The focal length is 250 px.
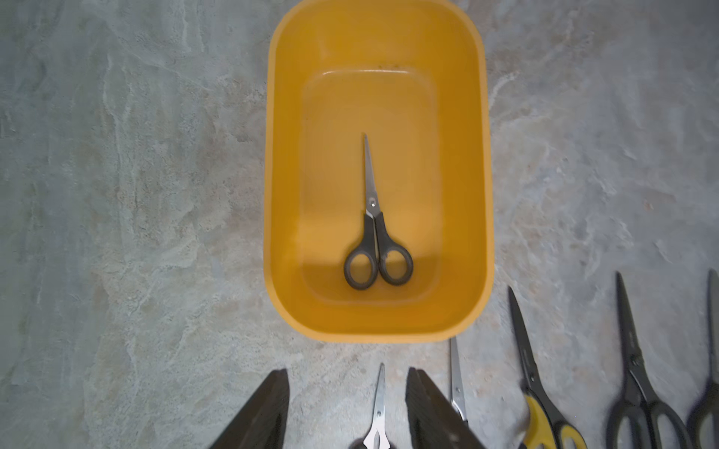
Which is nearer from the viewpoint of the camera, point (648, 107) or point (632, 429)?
point (632, 429)

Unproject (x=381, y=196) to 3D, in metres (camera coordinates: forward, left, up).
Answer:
(0.237, -0.028, 0.033)

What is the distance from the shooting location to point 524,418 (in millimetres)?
227

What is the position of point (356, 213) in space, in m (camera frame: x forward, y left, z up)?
(0.237, -0.005, 0.018)

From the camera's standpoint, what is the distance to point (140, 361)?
0.232 metres

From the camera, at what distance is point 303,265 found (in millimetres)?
235

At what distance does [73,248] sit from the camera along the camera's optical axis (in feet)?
0.784

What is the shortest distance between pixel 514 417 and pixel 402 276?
0.514 ft

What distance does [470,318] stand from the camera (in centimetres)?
17.3

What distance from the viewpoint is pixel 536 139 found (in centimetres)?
24.6

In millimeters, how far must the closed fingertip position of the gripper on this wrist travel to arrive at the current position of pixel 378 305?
138

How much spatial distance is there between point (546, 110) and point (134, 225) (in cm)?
41.5

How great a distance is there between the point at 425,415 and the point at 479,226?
0.147 m

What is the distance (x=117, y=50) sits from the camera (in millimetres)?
253

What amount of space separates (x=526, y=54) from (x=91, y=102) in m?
0.437

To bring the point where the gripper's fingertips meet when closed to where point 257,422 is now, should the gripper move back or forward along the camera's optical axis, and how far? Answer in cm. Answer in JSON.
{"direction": "back", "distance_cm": 2.9}

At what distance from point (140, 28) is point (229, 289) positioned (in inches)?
10.41

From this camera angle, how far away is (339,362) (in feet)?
0.757

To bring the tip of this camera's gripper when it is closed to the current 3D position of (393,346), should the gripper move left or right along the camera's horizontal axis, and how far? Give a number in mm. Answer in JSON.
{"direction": "right", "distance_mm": 38}

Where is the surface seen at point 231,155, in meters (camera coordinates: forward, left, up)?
(0.245, 0.117, 0.071)

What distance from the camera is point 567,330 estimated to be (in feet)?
0.765

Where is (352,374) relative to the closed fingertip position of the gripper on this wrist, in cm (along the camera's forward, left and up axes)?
(13.5, -0.1, -7.0)
